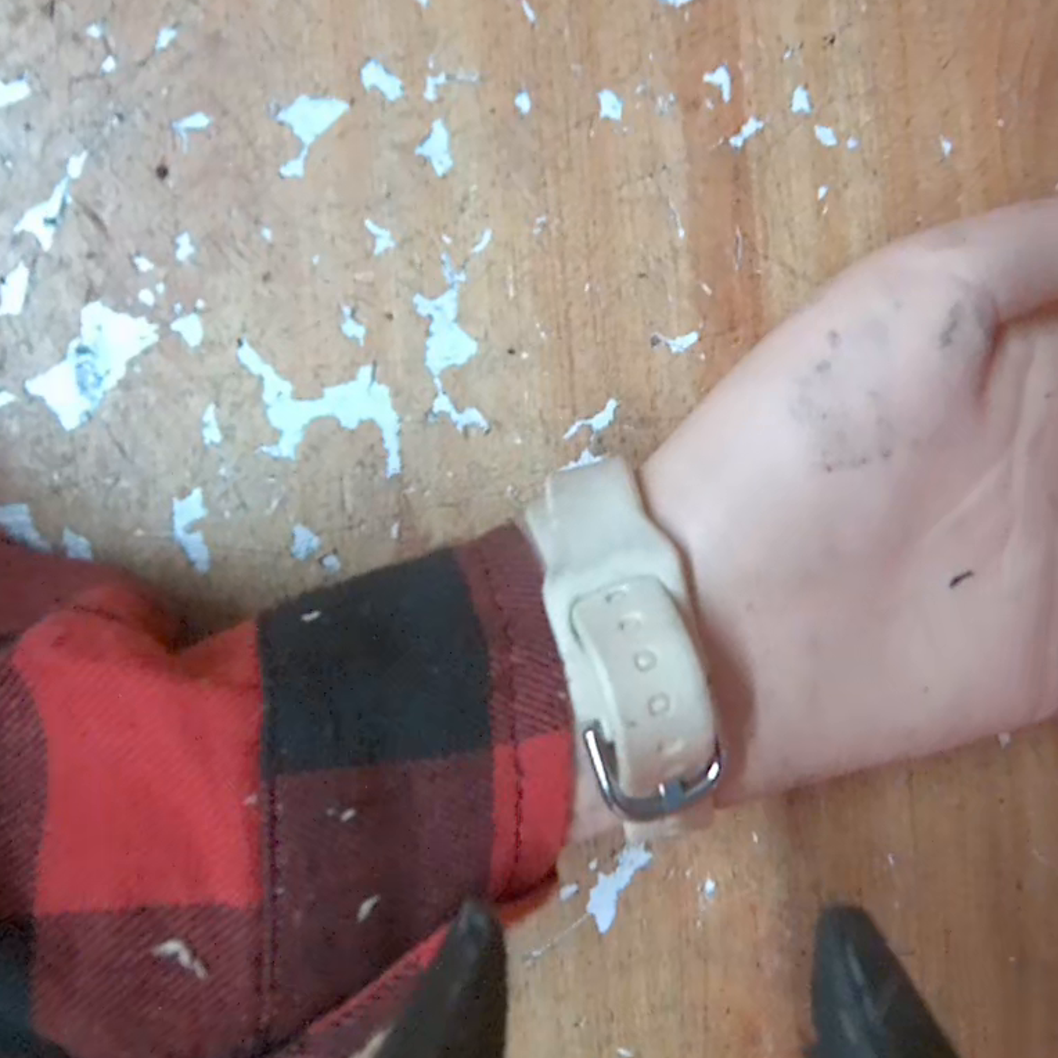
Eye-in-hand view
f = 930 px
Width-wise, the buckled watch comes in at 2.0 centimetres.
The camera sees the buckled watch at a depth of 13.8 centimetres.
